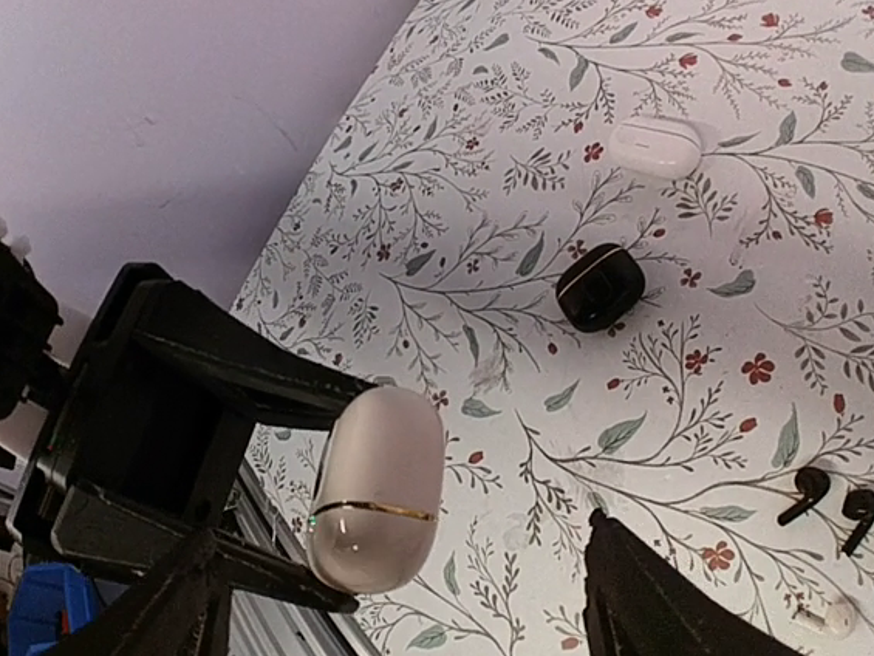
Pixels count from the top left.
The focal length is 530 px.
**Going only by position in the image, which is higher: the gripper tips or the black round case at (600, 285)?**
The black round case at (600, 285).

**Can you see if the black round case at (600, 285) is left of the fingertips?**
No.

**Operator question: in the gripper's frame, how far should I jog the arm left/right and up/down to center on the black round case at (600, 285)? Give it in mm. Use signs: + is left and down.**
[-115, 35]

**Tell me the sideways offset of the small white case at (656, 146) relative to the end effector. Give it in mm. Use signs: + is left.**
-160

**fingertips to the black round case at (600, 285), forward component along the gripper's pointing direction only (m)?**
0.197

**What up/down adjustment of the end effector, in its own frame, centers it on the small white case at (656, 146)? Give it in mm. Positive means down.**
-40

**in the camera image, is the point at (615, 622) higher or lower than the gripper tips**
Lower.

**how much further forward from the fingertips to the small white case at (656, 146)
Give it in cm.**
24.0

